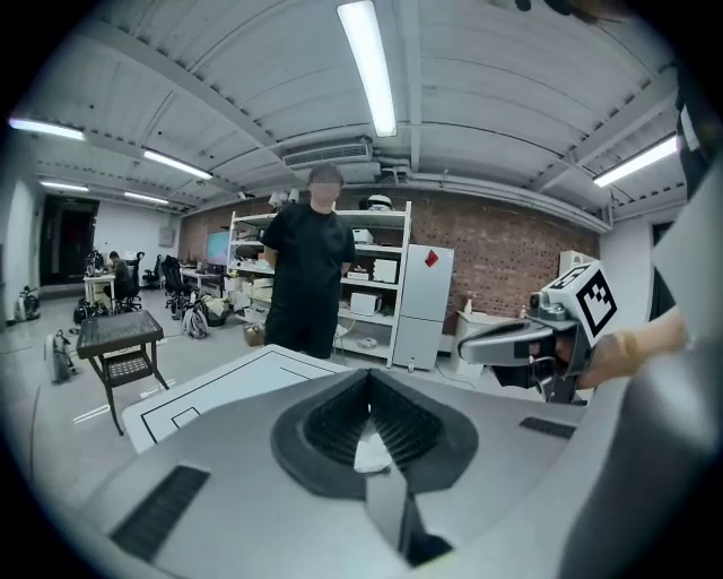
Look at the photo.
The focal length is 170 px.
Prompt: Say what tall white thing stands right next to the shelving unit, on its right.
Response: a refrigerator

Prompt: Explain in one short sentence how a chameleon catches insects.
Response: A chameleon catches insects by shooting out its long, sticky tongue.

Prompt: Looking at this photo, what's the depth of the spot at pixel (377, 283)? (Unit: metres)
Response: Roughly 2.00 m.

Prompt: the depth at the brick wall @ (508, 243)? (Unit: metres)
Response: Close to 2.14 m.

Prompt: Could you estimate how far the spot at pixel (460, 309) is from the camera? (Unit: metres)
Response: The camera is 2.38 m from the spot at pixel (460, 309).

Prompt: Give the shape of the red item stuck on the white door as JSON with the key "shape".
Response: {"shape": "diamond"}

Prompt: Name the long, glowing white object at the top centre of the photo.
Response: a ceiling light

